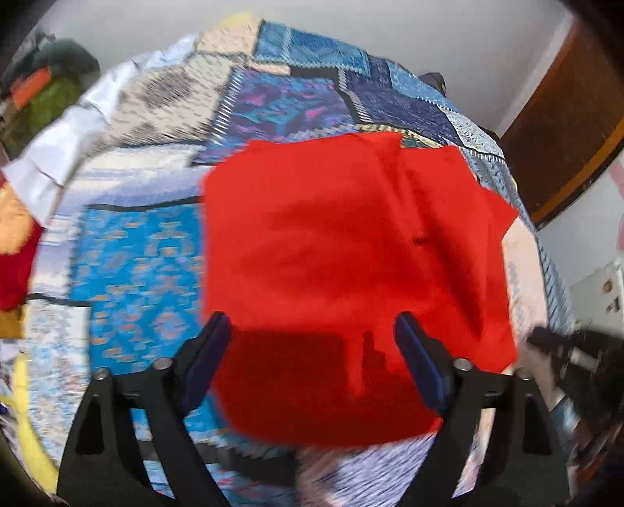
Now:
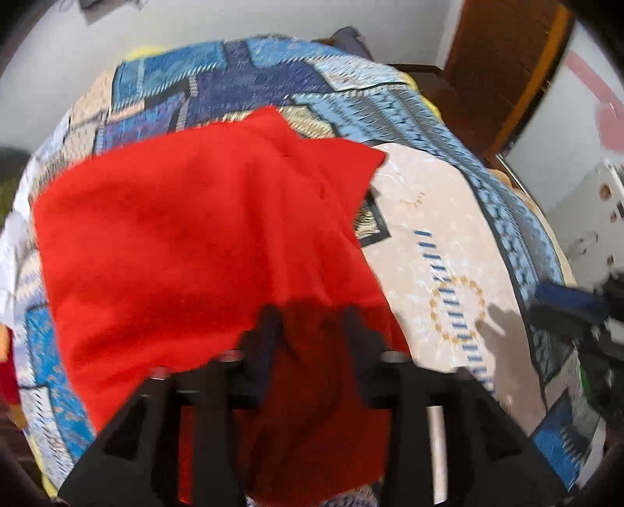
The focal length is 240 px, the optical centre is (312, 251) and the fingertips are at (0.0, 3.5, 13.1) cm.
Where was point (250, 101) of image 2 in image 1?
[420, 128]
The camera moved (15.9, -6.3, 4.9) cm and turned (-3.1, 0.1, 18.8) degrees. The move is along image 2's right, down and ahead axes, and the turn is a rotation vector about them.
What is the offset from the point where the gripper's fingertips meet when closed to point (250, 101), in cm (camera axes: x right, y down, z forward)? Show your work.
Match in image 1: (420, 128)
Lens distortion: too large to triangulate
Depth ≈ 23.7 cm
Right of the camera ≈ -7.2 cm
Down from the camera ≈ -17.8 cm
Offset = (right, down, depth) - fingertips = (-7.2, -17.8, 23.7) - (0.0, 3.5, 13.1) = (-7.2, -21.3, 10.6) cm
Would closing now pinch that exact spot? no
